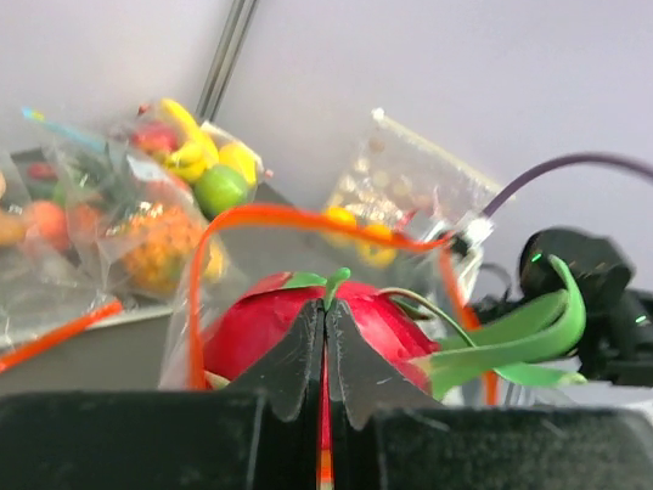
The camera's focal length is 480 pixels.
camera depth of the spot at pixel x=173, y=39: 31 inches
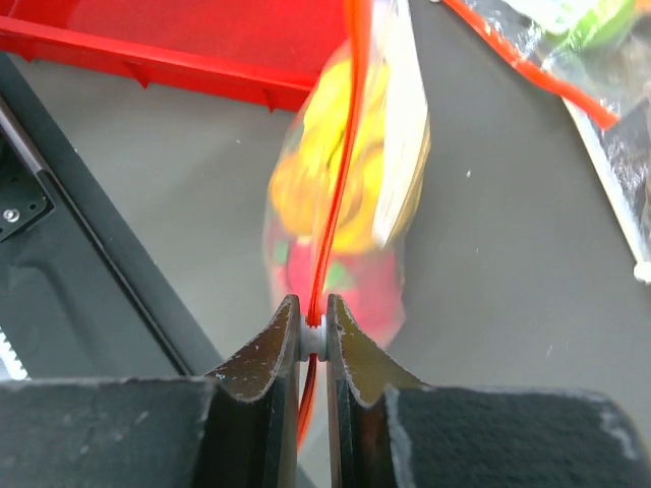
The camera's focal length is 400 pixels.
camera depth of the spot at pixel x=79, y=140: 17 inches
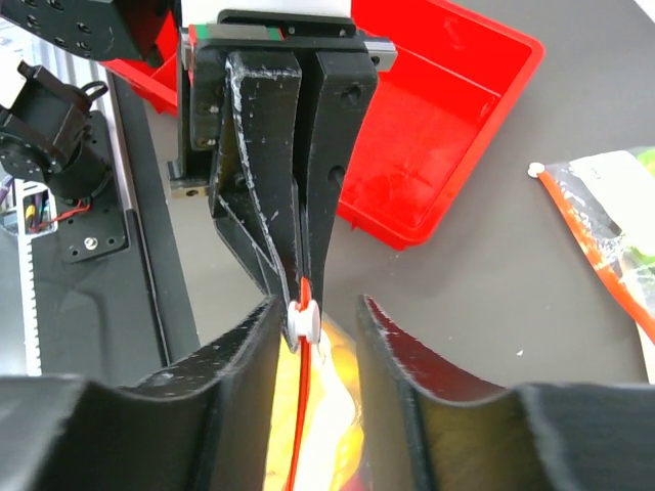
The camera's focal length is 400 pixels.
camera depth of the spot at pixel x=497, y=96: 20 inches
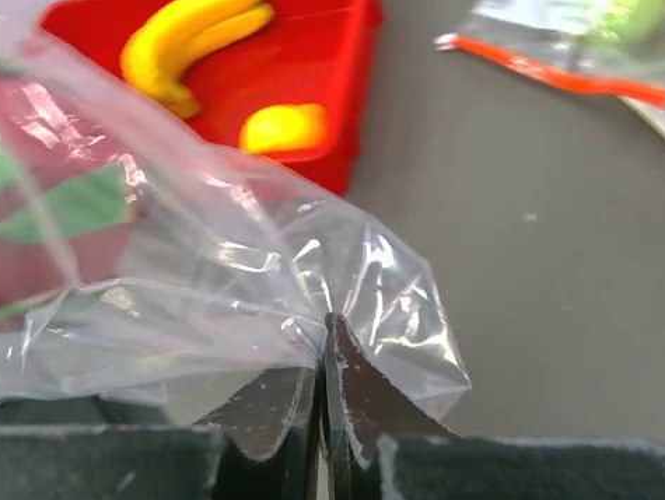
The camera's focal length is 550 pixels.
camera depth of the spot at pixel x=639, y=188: 16 inches
